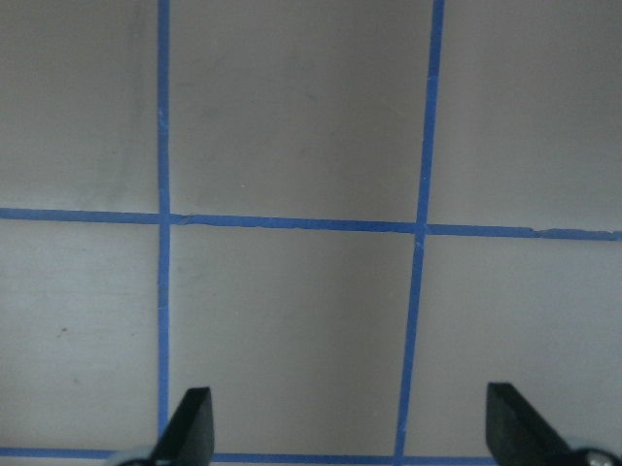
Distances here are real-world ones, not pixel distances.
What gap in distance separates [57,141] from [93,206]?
64 mm

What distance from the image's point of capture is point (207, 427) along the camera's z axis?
13.8cm

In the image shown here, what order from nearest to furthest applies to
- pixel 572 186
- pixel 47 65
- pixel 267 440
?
pixel 47 65
pixel 572 186
pixel 267 440

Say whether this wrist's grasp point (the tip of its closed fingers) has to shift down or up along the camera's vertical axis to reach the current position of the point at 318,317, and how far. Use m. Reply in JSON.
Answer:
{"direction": "down", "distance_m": 0.024}

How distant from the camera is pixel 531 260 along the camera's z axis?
435mm

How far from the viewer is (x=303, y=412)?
45.2cm

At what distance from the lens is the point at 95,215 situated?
413 millimetres

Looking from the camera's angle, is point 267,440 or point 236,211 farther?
point 267,440

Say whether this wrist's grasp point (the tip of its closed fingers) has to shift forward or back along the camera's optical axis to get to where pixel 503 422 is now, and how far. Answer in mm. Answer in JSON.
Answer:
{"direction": "back", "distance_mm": 29}

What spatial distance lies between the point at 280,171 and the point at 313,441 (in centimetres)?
27.3

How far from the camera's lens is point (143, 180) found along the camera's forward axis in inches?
16.11

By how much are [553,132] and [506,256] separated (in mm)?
122

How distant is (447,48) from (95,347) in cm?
42.8

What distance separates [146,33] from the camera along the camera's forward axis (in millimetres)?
389

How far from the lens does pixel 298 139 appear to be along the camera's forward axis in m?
0.408

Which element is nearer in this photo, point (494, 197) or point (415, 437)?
point (494, 197)

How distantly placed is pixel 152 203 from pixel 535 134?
14.05 inches

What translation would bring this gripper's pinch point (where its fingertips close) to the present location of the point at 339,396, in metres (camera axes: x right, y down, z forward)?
(0.015, 0.106, 0.290)

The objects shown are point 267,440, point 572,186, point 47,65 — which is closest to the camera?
point 47,65

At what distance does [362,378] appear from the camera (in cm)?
44.8

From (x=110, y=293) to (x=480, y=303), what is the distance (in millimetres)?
354

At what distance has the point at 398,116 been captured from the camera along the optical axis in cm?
40.8

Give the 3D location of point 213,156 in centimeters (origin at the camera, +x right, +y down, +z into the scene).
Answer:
(-9.0, -6.9, 40.8)

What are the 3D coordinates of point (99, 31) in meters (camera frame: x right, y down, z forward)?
(-0.184, -0.174, 0.388)

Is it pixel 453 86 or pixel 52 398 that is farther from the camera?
pixel 52 398

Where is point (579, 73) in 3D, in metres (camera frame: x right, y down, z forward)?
(0.242, -0.145, 0.408)

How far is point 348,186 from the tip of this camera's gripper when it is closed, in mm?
276
